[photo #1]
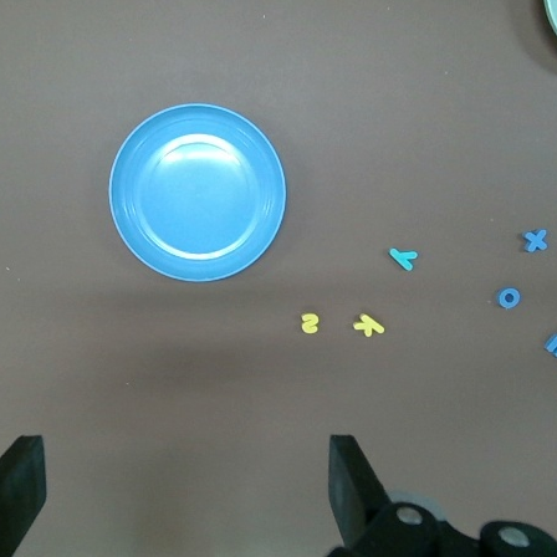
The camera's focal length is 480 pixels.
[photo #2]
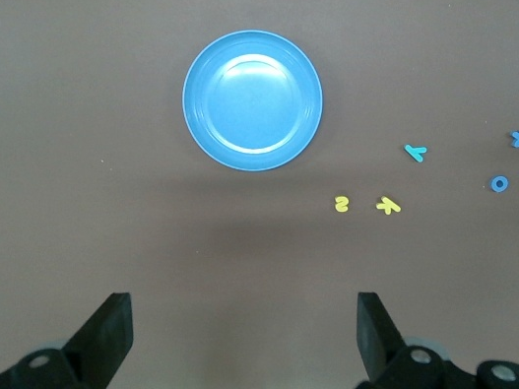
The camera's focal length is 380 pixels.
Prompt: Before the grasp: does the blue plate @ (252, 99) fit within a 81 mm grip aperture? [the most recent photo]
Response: no

